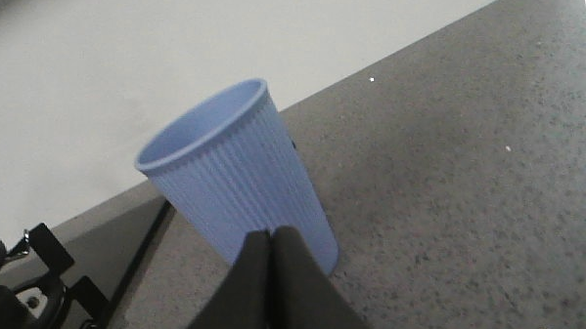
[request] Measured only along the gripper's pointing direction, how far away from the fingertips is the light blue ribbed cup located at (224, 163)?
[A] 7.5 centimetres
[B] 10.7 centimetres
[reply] [B]
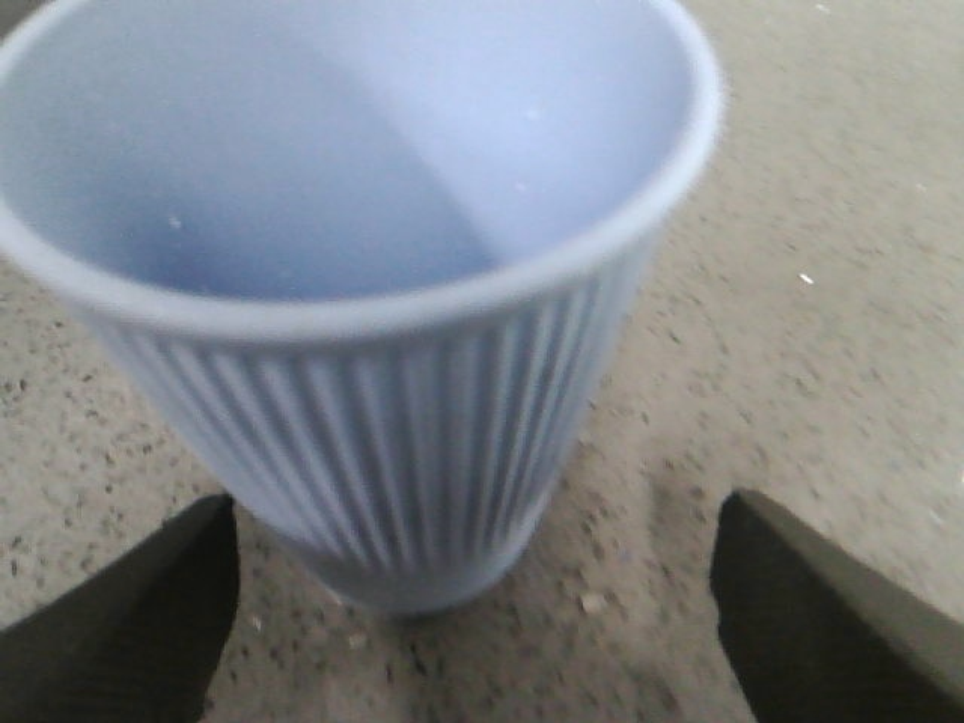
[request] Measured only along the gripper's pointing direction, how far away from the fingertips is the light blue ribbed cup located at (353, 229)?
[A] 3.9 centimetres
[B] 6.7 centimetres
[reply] [A]
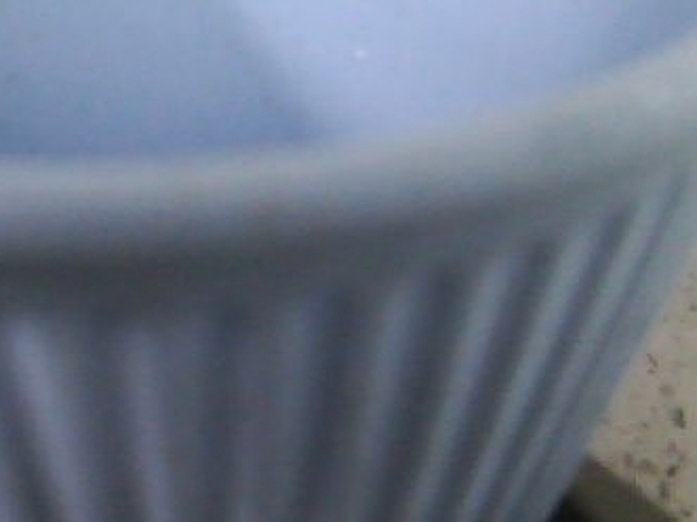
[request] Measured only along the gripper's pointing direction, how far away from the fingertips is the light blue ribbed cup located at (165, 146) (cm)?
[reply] 1.8 centimetres.
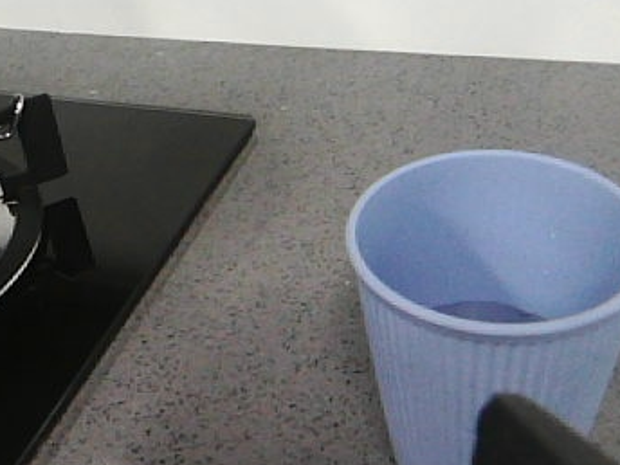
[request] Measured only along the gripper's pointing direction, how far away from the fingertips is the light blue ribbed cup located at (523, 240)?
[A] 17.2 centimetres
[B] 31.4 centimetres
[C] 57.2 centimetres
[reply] [A]
